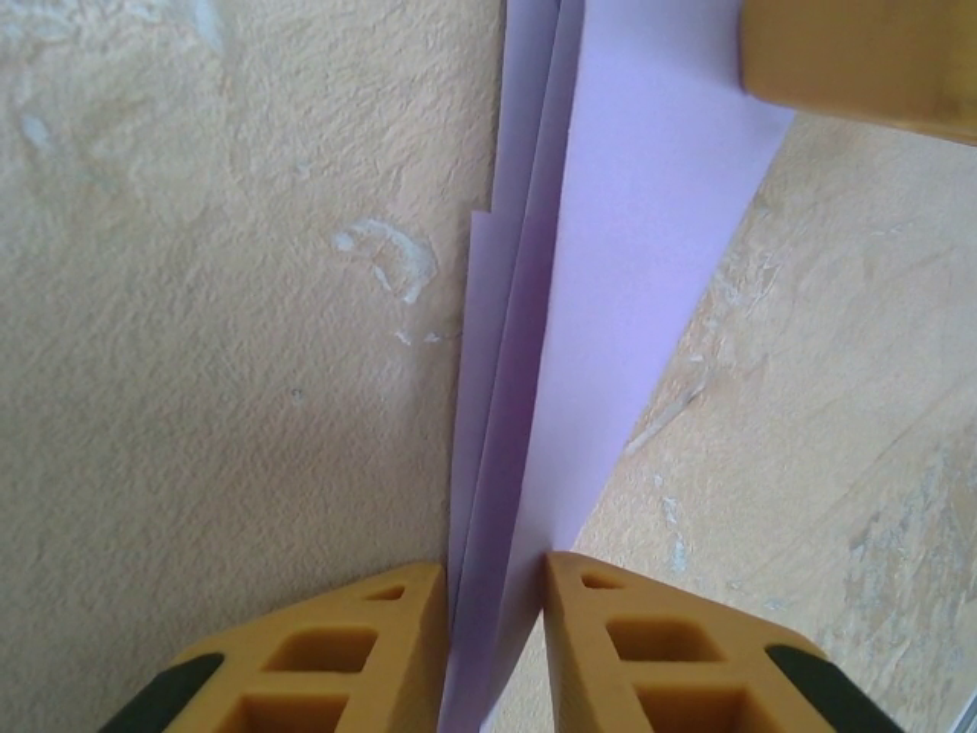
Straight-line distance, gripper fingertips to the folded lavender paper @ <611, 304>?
4.8 centimeters
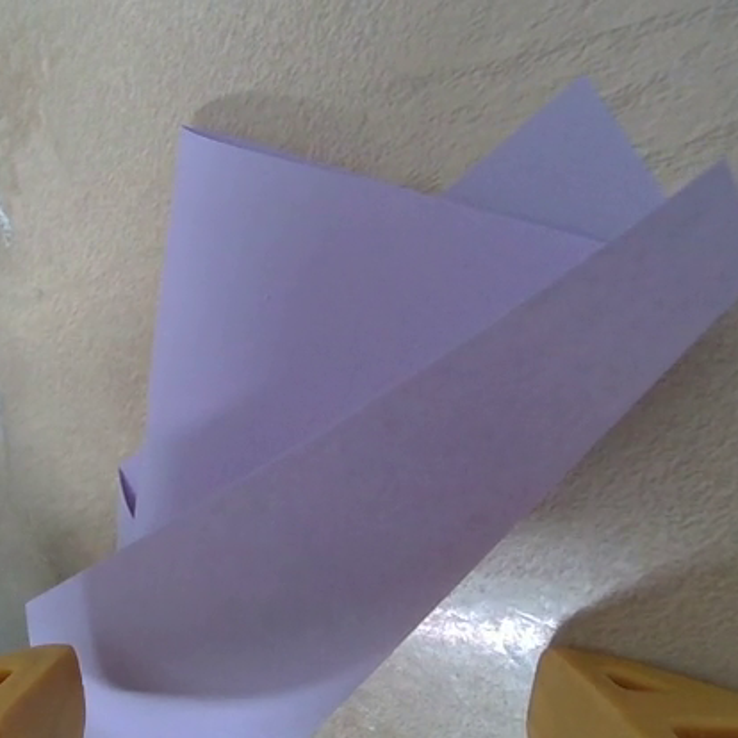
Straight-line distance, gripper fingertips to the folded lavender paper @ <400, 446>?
3.5 centimeters
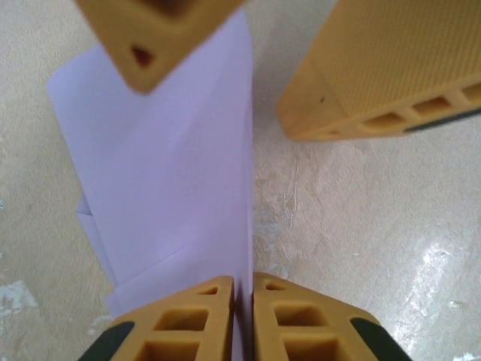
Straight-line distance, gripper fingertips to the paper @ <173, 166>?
6.2 centimeters
